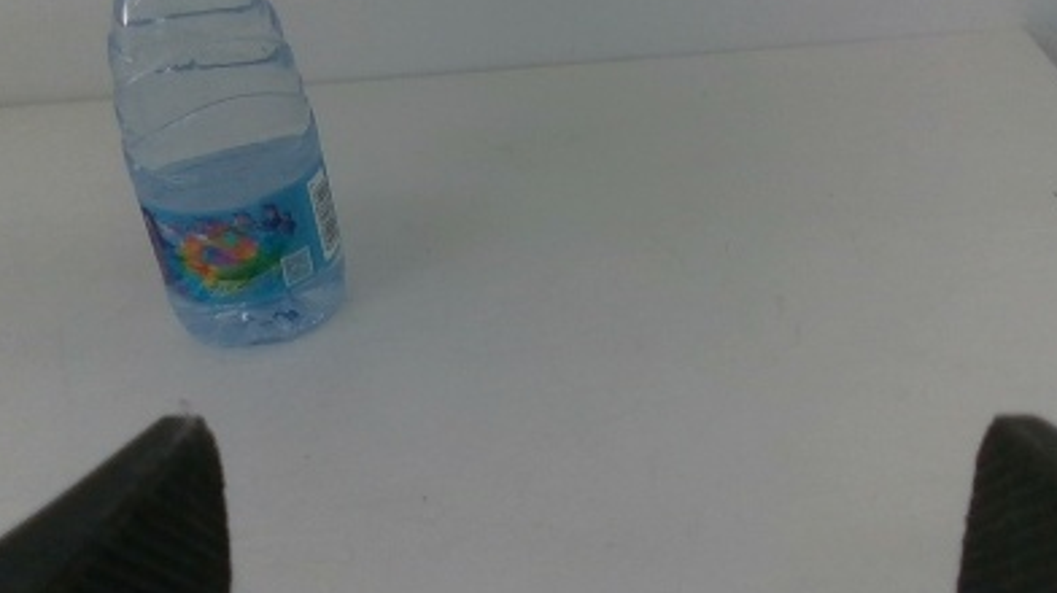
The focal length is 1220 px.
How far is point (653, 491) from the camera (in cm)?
36.5
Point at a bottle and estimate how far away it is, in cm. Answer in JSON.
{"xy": [217, 117], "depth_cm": 41.0}
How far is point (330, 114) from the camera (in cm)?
62.2
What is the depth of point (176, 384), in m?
0.434
